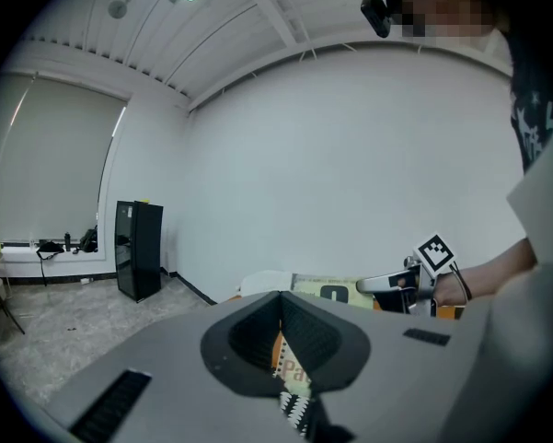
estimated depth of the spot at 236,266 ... 110 centimeters
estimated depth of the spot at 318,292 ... 23 centimeters
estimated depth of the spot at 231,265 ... 114 centimeters
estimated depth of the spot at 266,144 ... 91 centimeters
